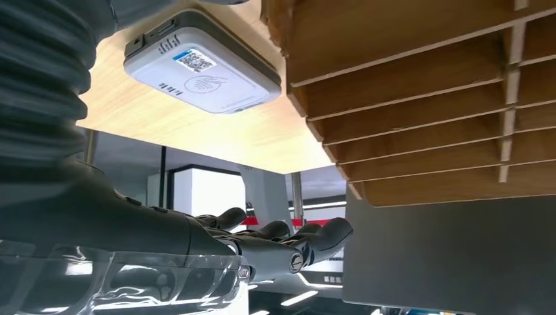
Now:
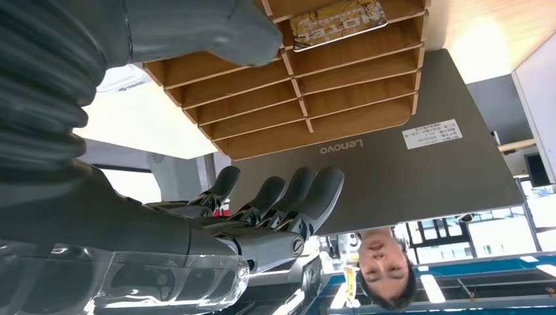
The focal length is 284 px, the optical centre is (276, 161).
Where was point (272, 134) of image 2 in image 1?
[434, 178]
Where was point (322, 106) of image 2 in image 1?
[536, 149]
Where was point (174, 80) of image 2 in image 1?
[322, 110]
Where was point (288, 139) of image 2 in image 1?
[459, 187]
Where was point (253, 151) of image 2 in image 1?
[403, 198]
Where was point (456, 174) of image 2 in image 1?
out of view
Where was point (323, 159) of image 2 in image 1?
[481, 205]
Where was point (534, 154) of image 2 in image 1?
out of view
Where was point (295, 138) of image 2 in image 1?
[471, 188]
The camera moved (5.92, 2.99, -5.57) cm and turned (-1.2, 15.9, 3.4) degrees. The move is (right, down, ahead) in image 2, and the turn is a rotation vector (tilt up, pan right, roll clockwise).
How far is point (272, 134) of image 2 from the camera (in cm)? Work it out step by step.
Match in image 1: (434, 178)
Lens distortion: small
Without the rotation = (434, 178) rotated by (1.2, -15.9, -3.4) degrees = (343, 164)
Disparity in x = 343 - 272 = 71 px
Pixels from centre = 343 - 276 = 67 px
Depth = (focal length * move right - pixels from centre * move ahead) / disparity = (284 * 5.92 - 67 * (-5.57)) / 71 = (1681.28 - (-373.19)) / 71 = 2054.47 / 71 = 28.9 cm
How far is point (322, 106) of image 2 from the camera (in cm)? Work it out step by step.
Match in image 1: (536, 149)
Lens distortion: small
Without the rotation = (536, 149) rotated by (1.2, -15.9, -3.4) degrees = (417, 135)
Disparity in x = 417 - 322 = 95 px
Pixels from centre = 417 - 276 = 141 px
Depth = (focal length * move right - pixels from centre * move ahead) / disparity = (284 * 5.92 - 141 * (-5.57)) / 95 = (1681.28 - (-785.37)) / 95 = 2466.65 / 95 = 26.0 cm
